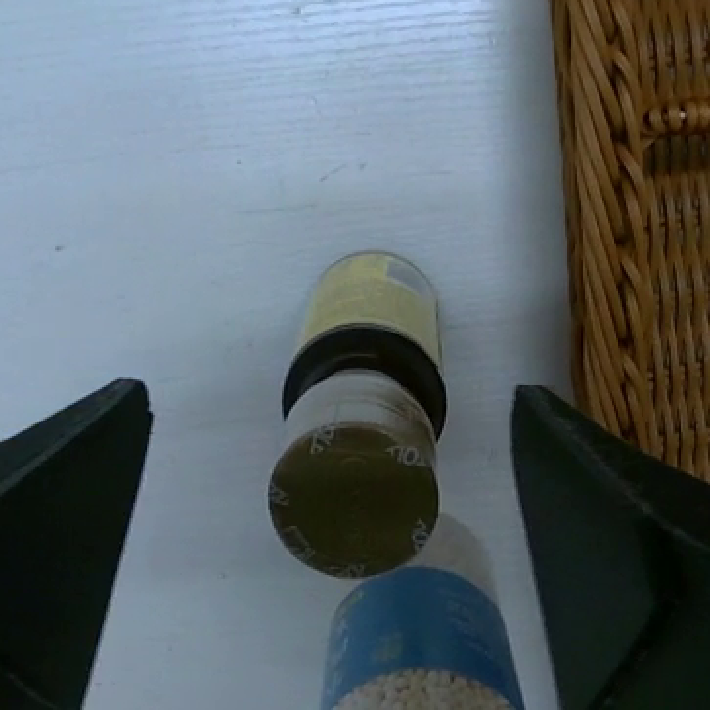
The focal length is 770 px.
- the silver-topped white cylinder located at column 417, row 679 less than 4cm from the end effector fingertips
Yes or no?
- no
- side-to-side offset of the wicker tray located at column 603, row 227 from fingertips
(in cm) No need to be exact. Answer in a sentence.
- I'd say 7cm to the right.
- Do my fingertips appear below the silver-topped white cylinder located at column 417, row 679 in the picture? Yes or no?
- No.
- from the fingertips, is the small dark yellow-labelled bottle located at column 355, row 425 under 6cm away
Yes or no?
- yes
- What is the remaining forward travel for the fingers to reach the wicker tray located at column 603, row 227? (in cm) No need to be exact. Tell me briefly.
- 6cm in the pointing direction.
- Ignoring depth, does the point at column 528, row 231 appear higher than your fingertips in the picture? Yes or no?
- Yes.
